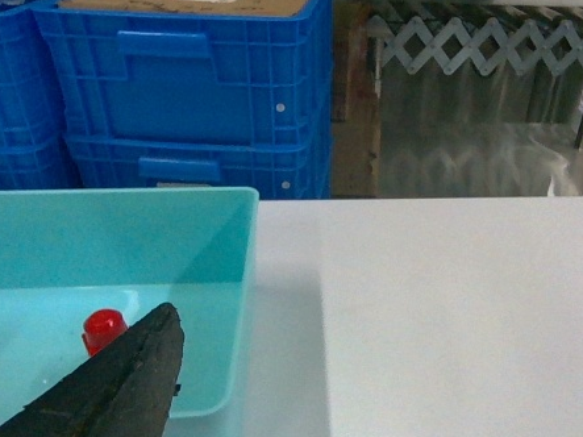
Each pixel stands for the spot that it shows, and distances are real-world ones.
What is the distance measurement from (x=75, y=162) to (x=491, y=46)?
1.258m

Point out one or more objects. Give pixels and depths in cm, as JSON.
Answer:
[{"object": "table", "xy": [512, 315], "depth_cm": 46.8}]

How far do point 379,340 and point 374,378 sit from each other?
0.042m

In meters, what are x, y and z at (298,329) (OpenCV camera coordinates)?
(0.006, 0.096, 0.457)

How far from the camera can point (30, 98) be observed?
2.173 feet

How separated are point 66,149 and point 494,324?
57.6 cm

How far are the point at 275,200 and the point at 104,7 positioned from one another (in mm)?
322

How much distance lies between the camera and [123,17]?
0.615 metres

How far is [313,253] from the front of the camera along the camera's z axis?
1.819 feet

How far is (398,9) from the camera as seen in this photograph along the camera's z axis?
153.2 centimetres

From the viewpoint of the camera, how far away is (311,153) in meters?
0.743

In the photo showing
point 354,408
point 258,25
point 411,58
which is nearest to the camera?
point 354,408

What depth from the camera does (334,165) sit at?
112.6 cm

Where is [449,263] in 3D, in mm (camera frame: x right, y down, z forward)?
(163, 48, 535)

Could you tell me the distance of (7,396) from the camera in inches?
16.10

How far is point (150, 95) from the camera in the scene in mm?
662

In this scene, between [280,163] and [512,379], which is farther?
[280,163]

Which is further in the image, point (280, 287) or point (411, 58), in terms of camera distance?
point (411, 58)
